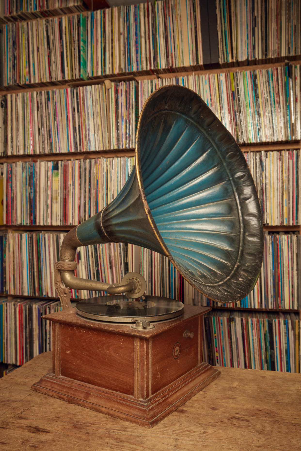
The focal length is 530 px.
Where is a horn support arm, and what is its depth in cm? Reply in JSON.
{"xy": [80, 283], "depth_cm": 124.9}
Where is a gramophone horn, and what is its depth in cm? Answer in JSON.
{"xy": [186, 199], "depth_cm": 134.8}
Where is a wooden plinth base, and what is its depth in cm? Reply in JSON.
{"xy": [127, 365], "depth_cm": 110.4}
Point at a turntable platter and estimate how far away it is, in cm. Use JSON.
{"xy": [129, 308], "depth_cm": 121.6}
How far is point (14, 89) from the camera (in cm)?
191.8
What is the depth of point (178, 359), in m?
1.19
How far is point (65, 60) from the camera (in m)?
1.78
